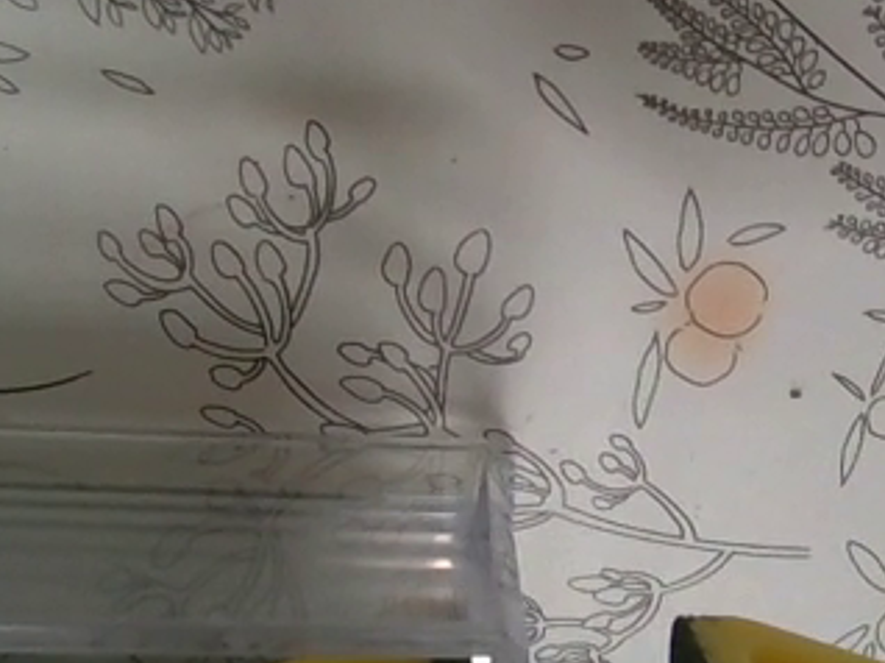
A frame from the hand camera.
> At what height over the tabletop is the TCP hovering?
2.0 inches
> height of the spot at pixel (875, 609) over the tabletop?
0.0 inches
